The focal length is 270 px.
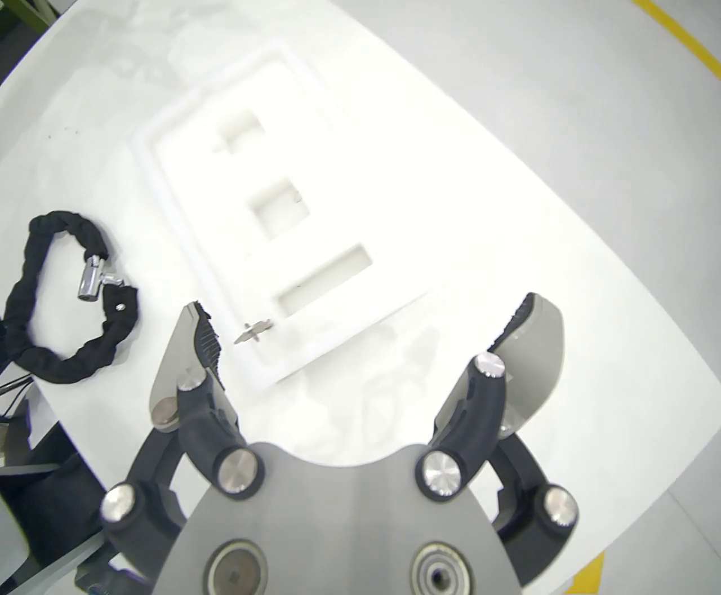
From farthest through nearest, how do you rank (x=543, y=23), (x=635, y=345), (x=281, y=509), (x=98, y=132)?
1. (x=98, y=132)
2. (x=543, y=23)
3. (x=635, y=345)
4. (x=281, y=509)

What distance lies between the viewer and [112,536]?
0.060 metres

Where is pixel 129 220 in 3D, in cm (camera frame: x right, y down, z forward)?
(-26.0, -8.3, 31.2)

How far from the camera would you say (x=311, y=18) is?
0.987ft

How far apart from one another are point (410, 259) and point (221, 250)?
0.181 meters

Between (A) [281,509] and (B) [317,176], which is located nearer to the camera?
(A) [281,509]

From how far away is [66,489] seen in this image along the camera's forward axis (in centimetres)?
53.4

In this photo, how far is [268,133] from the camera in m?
0.266

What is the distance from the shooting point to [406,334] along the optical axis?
0.903ft

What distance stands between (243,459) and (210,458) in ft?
0.042

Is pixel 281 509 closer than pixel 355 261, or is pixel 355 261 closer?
pixel 281 509

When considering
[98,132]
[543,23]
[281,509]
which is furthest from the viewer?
[98,132]

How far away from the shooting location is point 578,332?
0.256m

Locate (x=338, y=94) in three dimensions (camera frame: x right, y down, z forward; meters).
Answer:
(-0.011, -0.219, 0.293)

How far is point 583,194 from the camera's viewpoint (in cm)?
26.0

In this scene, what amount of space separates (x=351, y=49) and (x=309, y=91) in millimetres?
93

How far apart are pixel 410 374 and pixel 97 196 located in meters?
0.425

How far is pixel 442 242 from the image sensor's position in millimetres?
273

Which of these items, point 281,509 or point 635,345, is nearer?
point 281,509

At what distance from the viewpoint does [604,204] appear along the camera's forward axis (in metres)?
0.257

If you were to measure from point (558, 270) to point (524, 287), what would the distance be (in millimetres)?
39

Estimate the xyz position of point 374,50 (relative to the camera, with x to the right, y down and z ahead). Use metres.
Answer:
(0.030, -0.273, 0.291)

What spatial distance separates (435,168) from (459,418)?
0.269 metres
